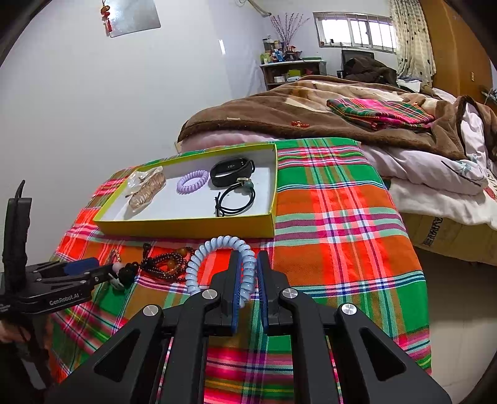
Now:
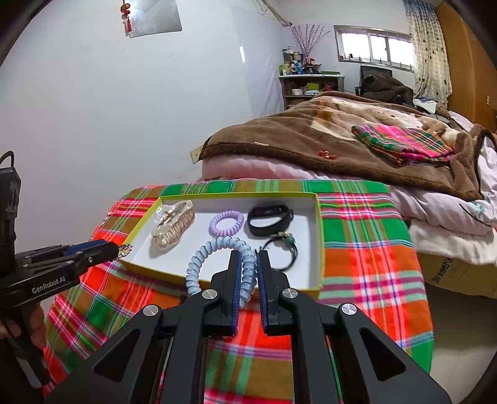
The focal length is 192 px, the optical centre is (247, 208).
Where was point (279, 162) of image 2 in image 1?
[250, 133]
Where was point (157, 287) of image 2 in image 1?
[127, 243]
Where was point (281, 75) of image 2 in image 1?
[262, 63]
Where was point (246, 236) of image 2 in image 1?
[209, 188]
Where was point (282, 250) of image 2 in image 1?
[241, 195]
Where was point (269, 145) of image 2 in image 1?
[241, 119]
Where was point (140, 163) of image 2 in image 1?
[126, 155]
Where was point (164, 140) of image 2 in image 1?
[148, 132]
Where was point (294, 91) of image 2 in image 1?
[276, 78]
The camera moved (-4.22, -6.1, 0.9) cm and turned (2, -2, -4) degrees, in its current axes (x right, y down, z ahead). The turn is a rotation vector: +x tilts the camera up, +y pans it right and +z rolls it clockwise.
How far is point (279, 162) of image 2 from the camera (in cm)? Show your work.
Match in image 1: (250, 133)
Lens distortion: too large to triangulate
Estimated depth ≈ 46.6 cm
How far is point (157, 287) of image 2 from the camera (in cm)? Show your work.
Match in image 1: (127, 243)
Lens distortion: too large to triangulate
Estimated depth ≈ 22.0 cm
